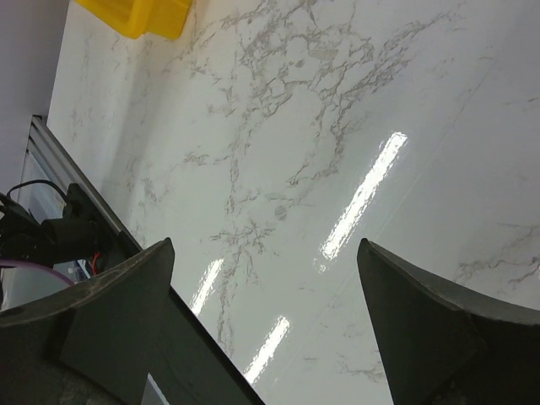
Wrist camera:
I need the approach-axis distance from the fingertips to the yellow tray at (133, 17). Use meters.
0.250
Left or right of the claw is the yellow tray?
left
